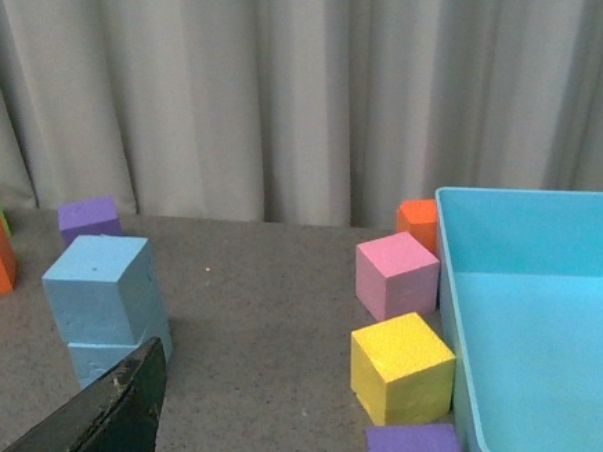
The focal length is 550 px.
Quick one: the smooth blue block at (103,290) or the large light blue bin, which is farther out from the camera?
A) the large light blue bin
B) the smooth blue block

A)

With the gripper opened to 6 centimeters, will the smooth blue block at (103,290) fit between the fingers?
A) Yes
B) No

B)

